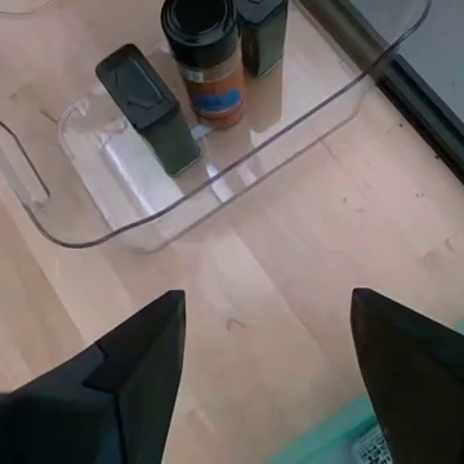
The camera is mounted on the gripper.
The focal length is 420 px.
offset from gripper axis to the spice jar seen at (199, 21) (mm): left by 28 and up by 86
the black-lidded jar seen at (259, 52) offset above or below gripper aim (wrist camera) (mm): up by 73
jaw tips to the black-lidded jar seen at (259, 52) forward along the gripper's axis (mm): 219
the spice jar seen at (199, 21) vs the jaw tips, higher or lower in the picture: higher
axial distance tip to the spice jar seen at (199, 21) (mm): 162
